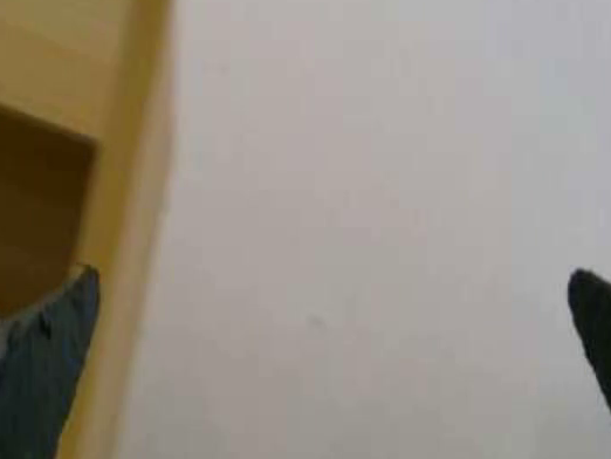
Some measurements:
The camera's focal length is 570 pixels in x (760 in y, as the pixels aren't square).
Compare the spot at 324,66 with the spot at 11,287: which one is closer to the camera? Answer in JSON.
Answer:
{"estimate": "spot at 11,287"}
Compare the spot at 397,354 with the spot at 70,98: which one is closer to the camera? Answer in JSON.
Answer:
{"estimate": "spot at 70,98"}
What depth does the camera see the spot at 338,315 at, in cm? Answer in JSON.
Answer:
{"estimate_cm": 104.9}
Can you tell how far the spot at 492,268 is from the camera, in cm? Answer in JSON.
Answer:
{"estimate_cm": 111.0}
